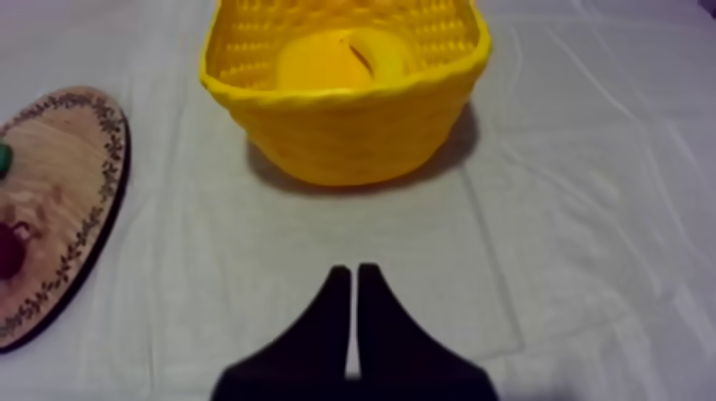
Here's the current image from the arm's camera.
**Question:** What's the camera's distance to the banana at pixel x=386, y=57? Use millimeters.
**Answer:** roughly 373 millimeters

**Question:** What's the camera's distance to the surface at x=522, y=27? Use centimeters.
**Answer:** roughly 40.6 centimeters

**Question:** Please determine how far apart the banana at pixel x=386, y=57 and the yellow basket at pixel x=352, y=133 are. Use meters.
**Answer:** roughly 0.170 meters

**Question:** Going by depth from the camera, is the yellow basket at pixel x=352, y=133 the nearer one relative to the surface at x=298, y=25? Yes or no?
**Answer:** yes

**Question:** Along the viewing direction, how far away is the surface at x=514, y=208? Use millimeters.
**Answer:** roughly 287 millimeters

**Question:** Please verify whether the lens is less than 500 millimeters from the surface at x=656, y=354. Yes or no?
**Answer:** yes

